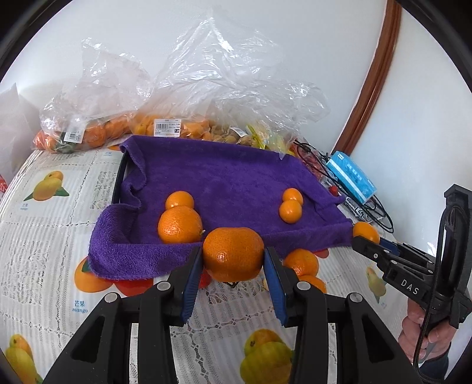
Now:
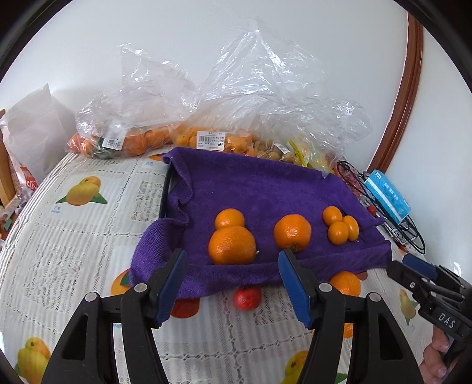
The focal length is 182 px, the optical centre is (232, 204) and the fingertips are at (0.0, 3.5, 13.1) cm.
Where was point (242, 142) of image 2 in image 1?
[198, 127]
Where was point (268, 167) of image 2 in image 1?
[223, 150]
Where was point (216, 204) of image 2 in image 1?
[169, 188]
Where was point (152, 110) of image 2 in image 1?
[107, 101]
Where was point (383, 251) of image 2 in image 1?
[344, 229]
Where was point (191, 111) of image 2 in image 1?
[145, 99]
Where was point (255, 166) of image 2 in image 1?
[209, 150]
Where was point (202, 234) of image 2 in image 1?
[154, 217]
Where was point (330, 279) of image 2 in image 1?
[286, 257]
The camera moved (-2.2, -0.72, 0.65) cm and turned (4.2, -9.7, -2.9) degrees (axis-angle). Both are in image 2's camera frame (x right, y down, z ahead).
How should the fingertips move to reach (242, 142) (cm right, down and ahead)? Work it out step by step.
Match in image 1: (198, 127)
Lens distortion: small
Without the rotation = (198, 127) rotated by (-4.2, 9.7, 2.9) degrees = (233, 143)
Parallax in x = 233 - 242 = -9 px, too small to triangulate
Depth by eye: about 34.2 cm
Right of the camera: about 1.9 cm
Down from the camera: about -12.3 cm
Offset = (right, down, depth) - fingertips = (1.9, -12.3, 34.2) - (0.0, 3.5, 13.1) = (1.9, -15.8, 21.1) cm
Would the fingertips close on that exact spot? no
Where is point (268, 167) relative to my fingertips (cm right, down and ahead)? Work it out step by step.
Match in image 1: (223, 150)
Lens distortion: too large to triangulate
Depth by eye: about 31.5 cm
Right of the camera: about 6.4 cm
Down from the camera: about -6.7 cm
Offset = (right, down, depth) - fingertips = (6.4, -6.7, 31.5) - (0.0, 3.5, 13.1) = (6.4, -10.2, 18.4) cm
Would the fingertips close on that exact spot? no
